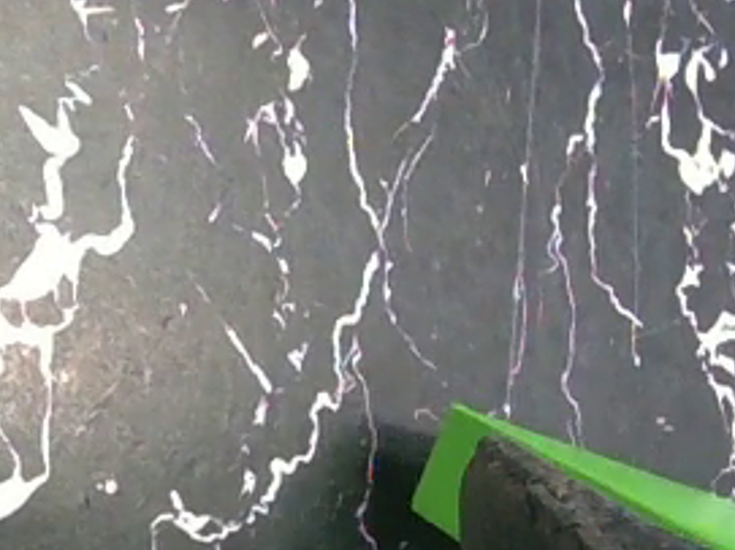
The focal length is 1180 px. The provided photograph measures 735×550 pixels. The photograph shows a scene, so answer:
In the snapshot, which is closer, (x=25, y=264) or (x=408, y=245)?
(x=25, y=264)

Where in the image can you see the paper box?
(703,524)

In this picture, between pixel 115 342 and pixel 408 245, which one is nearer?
pixel 115 342

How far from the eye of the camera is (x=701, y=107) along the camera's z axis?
349 mm

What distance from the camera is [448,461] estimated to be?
259 millimetres

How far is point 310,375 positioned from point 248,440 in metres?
0.021

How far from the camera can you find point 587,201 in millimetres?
316

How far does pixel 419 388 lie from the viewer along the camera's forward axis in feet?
0.901

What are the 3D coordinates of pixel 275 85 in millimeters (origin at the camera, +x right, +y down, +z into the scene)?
(-21, -42, 260)

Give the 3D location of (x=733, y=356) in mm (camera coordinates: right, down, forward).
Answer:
(99, 23, 344)

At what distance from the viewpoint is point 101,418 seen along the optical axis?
0.739ft

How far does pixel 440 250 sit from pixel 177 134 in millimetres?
73

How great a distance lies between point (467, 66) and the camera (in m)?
0.296

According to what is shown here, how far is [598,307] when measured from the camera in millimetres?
314

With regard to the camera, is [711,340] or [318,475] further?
[711,340]

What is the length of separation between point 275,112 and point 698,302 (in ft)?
0.463

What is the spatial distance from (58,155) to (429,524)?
11.8 centimetres

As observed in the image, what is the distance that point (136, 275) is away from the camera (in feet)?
0.768
